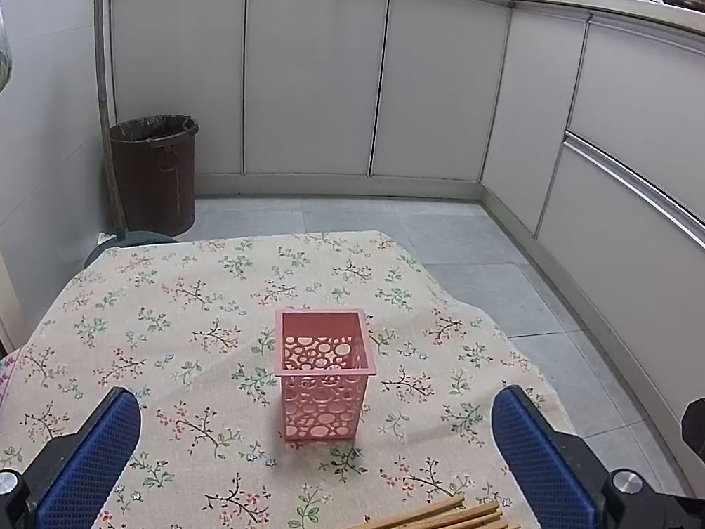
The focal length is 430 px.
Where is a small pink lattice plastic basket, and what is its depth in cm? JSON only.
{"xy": [312, 400], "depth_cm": 34.5}
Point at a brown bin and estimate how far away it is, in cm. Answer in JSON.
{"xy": [152, 149], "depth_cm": 98.1}
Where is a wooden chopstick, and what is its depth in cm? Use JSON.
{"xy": [453, 501], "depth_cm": 32.2}
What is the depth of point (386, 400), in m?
0.424
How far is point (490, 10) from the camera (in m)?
1.079
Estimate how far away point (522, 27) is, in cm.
103.9
